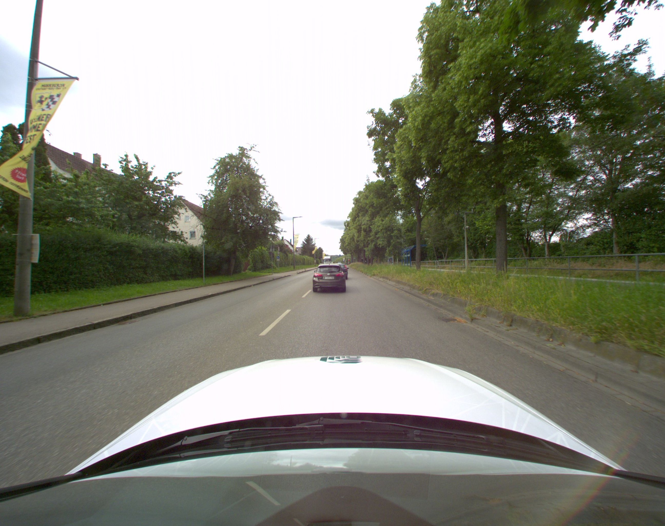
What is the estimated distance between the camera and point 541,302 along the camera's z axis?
5038 millimetres

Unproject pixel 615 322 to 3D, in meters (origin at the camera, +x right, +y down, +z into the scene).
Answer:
(3.94, 0.86, 3.53)

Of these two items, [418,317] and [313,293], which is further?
[313,293]

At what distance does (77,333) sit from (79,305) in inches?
153

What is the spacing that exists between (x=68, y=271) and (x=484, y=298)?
17202mm

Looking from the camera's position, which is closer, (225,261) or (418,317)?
(418,317)

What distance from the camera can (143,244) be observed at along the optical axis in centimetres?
1556

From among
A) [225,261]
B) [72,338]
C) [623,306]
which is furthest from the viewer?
[225,261]

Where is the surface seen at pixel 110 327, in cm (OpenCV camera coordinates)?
(-640, 182, 702)

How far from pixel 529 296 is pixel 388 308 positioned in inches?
155

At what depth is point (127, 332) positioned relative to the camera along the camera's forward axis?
20.1 feet

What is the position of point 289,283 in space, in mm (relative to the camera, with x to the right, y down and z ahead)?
(-3723, 1730, 19414)

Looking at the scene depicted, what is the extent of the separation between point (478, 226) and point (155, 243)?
3580cm

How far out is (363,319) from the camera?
22.4 ft

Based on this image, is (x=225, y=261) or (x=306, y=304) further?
(x=225, y=261)

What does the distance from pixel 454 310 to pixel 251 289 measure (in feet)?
42.2

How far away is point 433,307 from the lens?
341 inches

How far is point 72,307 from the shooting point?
8603 mm

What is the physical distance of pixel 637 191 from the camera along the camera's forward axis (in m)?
16.6

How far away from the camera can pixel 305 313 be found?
24.9ft

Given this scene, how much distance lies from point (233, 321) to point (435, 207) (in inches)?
466

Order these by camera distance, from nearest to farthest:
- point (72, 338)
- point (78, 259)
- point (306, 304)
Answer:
point (72, 338)
point (306, 304)
point (78, 259)

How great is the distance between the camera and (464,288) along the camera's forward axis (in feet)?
26.2
